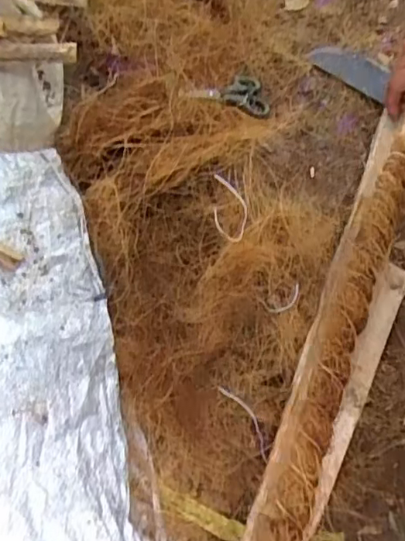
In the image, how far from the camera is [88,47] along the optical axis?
24.45 inches

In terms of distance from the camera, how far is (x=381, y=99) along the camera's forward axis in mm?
667

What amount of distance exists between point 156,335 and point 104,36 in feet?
1.12

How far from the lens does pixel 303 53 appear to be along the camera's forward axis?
0.68 meters

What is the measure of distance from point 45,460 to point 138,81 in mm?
381

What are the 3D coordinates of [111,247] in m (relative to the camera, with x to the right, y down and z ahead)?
(-0.083, -0.022, 0.514)

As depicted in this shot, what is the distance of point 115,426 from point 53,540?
0.334 feet

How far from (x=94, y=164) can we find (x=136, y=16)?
20.2 centimetres

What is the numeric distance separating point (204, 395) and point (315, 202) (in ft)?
0.82

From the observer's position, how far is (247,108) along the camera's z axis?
2.100 ft

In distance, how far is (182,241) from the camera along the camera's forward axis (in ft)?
1.85

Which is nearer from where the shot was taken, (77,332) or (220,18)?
(77,332)

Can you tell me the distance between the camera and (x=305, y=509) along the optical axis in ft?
1.45

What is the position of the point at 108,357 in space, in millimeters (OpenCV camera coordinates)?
(-80, 75, 482)

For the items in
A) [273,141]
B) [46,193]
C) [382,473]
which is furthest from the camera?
[273,141]

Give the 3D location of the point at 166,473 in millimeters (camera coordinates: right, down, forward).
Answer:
(-35, 201, 557)

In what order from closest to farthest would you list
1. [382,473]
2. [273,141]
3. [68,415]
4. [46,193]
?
1. [68,415]
2. [46,193]
3. [382,473]
4. [273,141]

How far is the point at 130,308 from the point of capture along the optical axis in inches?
21.20

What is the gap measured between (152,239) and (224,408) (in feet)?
0.61

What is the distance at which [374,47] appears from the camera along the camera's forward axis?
27.18 inches

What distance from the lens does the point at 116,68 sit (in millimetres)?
598

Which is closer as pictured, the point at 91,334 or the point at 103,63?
the point at 91,334
